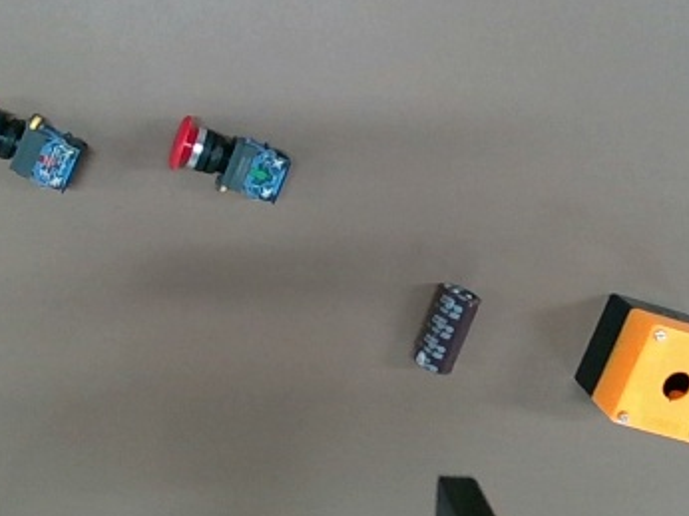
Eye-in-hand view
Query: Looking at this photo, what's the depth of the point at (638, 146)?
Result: ~57.5 cm
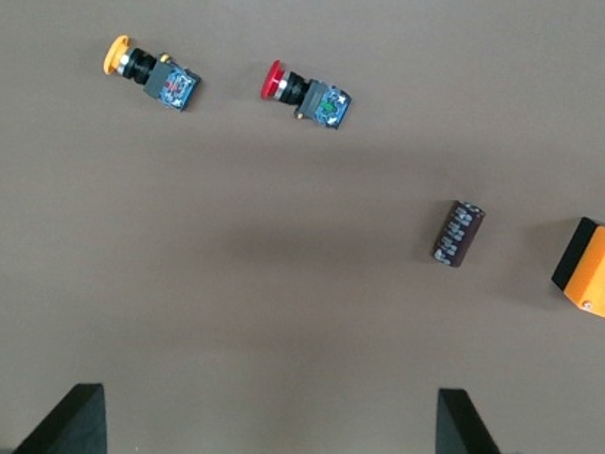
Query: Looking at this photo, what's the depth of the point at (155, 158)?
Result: ~55.2 cm
